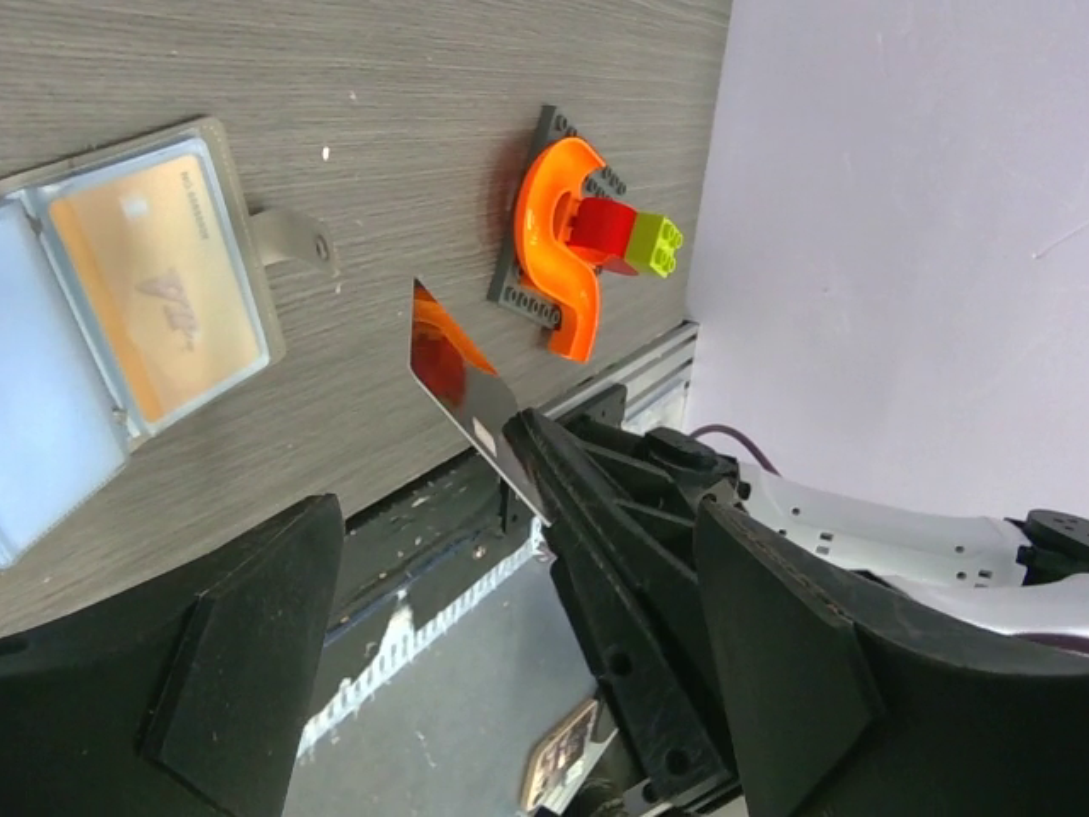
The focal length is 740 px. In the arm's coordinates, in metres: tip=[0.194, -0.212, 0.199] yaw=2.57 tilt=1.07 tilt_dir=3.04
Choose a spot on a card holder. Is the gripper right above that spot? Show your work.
Card holder: pixel (53, 315)
Spot straight below the gripper: (53, 341)
Gap right in the picture ≈ 0.004 m
Gap up in the picture ≈ 0.006 m
Picture right, in the arm's axes = (cos(yaw), sin(yaw)) = (cos(2.57), sin(2.57)) = (-0.841, 0.541)
Picture up, in the arm's axes = (-sin(yaw), cos(yaw)) = (-0.541, -0.841)
Move = gap right × picture right + gap up × picture up = 0.004 × (-0.841, 0.541) + 0.006 × (-0.541, -0.841) = (-0.007, -0.003) m
Target = tip + move = (0.194, -0.212) + (-0.007, -0.003) = (0.187, -0.215) m
Length of the move = √((-0.007)² + (-0.003)²) = 0.008 m
Lined up (within 0.02 m)? 0.008 < 0.02, so yes
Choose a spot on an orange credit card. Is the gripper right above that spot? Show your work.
Orange credit card: pixel (138, 225)
Spot straight below the gripper: (53, 341)
Gap right in the picture ≈ 0.039 m
Gap up in the picture ≈ 0.028 m
Picture right, in the arm's axes = (cos(yaw), sin(yaw)) = (cos(2.57), sin(2.57)) = (-0.841, 0.541)
Picture up, in the arm's axes = (-sin(yaw), cos(yaw)) = (-0.541, -0.841)
Move = gap right × picture right + gap up × picture up = 0.039 × (-0.841, 0.541) + 0.028 × (-0.541, -0.841) = (-0.048, -0.002) m
Target = tip + move = (0.194, -0.212) + (-0.048, -0.002) = (0.146, -0.214) m
Length of the move = √((-0.048)² + (-0.002)²) = 0.048 m
Lined up (within 0.02 m)? 0.048 ≥ 0.02, so no
